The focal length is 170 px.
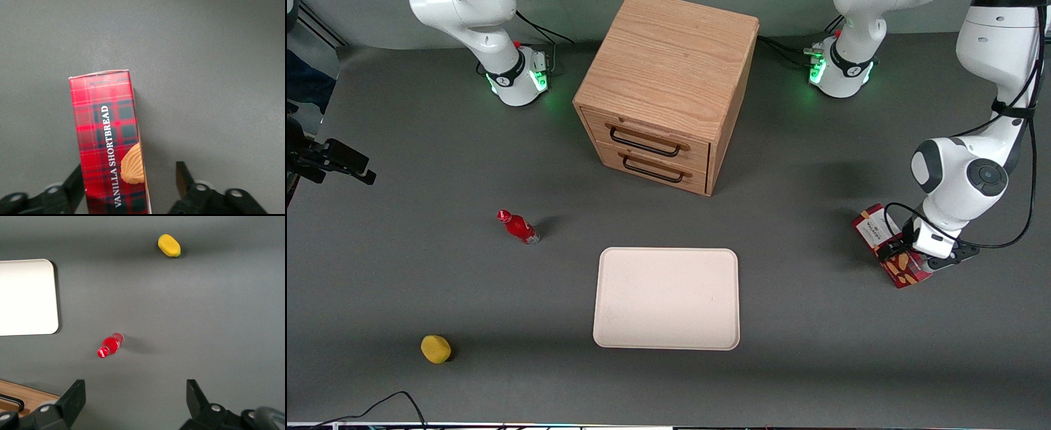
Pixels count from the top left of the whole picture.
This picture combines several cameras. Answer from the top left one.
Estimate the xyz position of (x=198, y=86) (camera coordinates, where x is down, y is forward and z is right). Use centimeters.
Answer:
(-2.9, 22.2, 7.0)

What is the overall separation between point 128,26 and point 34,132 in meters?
0.176

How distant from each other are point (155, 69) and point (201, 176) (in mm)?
150

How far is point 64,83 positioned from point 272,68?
0.884 ft

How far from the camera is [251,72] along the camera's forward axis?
22.6 centimetres

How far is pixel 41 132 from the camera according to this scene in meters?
0.211

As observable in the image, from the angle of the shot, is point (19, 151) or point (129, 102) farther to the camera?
point (19, 151)

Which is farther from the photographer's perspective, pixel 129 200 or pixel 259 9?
pixel 259 9

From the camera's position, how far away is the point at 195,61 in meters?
0.222

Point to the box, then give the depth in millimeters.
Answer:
(107, 120), 114 millimeters

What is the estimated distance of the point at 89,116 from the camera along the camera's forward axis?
0.372ft

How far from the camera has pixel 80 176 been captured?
0.129 metres

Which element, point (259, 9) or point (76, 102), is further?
point (259, 9)

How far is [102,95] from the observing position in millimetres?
114

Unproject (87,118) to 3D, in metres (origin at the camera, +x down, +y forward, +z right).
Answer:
(0.006, 0.113, -0.037)

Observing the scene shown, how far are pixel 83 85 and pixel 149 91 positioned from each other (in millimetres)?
116

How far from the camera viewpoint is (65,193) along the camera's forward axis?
0.343 ft

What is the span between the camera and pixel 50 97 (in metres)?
0.212
